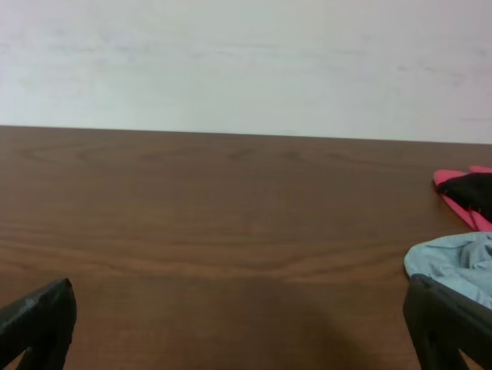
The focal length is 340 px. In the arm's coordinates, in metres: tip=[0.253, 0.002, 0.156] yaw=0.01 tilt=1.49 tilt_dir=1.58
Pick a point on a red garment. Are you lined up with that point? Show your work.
Red garment: at (479, 220)
Going straight down, the gripper lands: below the picture
Gap right in the picture ~ 0.289 m
Gap up in the picture ~ 0.259 m
Picture right, in the arm's axes = (cos(yaw), sin(yaw)) = (cos(0.01), sin(0.01)) = (1.000, 0.010)
Picture up, in the arm's axes = (-sin(yaw), cos(yaw)) = (-0.010, 1.000)
Move = gap right * picture right + gap up * picture up = 0.289 * (1.000, 0.010) + 0.259 * (-0.010, 1.000) = (0.286, 0.262) m
Target = tip + move = (0.253, 0.002) + (0.286, 0.262) = (0.539, 0.264) m
Length of the move = sqrt(0.286**2 + 0.262**2) = 0.388 m
Lined up (within 0.02 m)? 0.388 >= 0.02, so no
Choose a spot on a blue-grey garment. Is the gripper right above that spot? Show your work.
Blue-grey garment: at (490, 265)
Going straight down, the gripper lands: below the picture
Gap right in the picture ~ 0.226 m
Gap up in the picture ~ 0.157 m
Picture right, in the arm's axes = (cos(yaw), sin(yaw)) = (cos(0.01), sin(0.01)) = (1.000, 0.010)
Picture up, in the arm's axes = (-sin(yaw), cos(yaw)) = (-0.010, 1.000)
Move = gap right * picture right + gap up * picture up = 0.226 * (1.000, 0.010) + 0.157 * (-0.010, 1.000) = (0.224, 0.159) m
Target = tip + move = (0.253, 0.002) + (0.224, 0.159) = (0.477, 0.161) m
Length of the move = sqrt(0.224**2 + 0.159**2) = 0.275 m
Lined up (within 0.02 m)? 0.275 >= 0.02, so no
